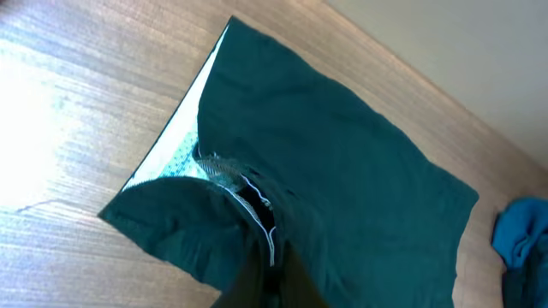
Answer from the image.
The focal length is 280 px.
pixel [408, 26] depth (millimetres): 422
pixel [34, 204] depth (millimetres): 226
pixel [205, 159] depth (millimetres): 291
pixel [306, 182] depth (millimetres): 349
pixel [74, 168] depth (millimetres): 243
